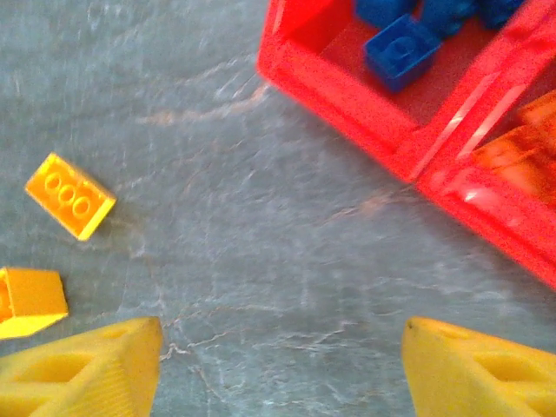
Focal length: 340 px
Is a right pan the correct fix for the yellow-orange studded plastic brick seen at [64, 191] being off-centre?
no
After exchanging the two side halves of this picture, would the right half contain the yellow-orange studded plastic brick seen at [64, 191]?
yes
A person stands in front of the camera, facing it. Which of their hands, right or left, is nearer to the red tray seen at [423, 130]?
left
